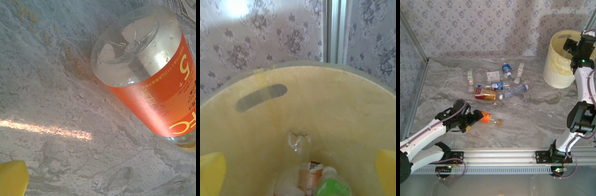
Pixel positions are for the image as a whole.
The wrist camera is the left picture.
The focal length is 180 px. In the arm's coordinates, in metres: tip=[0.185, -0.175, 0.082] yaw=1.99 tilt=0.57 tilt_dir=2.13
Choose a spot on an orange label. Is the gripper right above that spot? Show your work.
Orange label: at (154, 83)
Spot straight below the gripper: (69, 118)
Offset right in the picture ≈ 0.035 m
Offset up in the picture ≈ 0.037 m
Picture right, in the arm's axes = (cos(yaw), sin(yaw)) = (cos(1.99), sin(1.99)) = (-0.407, 0.913)
Picture up, in the arm's axes = (-sin(yaw), cos(yaw)) = (-0.913, -0.407)
Move = offset right · picture right + offset up · picture up = 0.035 · (-0.407, 0.913) + 0.037 · (-0.913, -0.407) = (-0.048, 0.017) m
Goal = tip + move = (0.185, -0.175) + (-0.048, 0.017) = (0.137, -0.158) m
Distance to move = √((-0.048)² + 0.017²) = 0.051 m
Lined up (within 0.02 m)? 0.051 ≥ 0.02, so no
